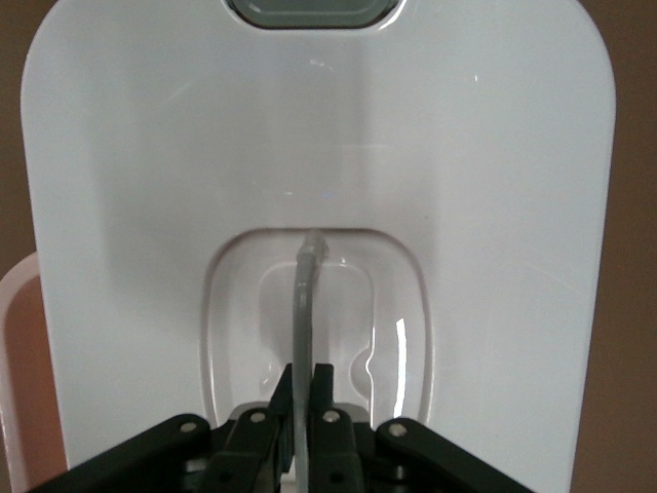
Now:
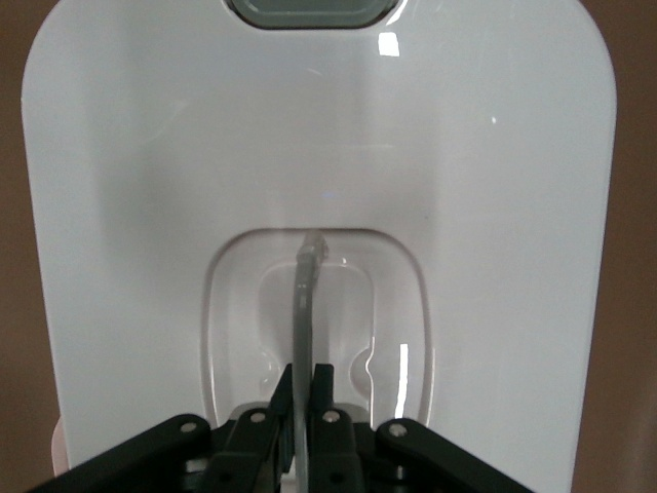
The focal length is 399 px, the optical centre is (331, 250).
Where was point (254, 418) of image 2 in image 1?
on the gripper
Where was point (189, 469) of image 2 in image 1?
on the gripper
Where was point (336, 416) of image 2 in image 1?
on the gripper
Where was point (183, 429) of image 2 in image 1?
on the gripper
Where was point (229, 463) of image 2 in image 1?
on the gripper
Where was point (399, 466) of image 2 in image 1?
on the gripper
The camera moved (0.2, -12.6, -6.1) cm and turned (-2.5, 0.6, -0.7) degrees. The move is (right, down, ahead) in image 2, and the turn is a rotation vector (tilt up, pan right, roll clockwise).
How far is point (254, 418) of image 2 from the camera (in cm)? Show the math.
In image 1: it moves with the camera, so can't triangulate
Depth: about 11.8 cm
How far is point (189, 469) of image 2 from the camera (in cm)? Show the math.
In image 1: it moves with the camera, so can't triangulate
Depth: about 10.7 cm
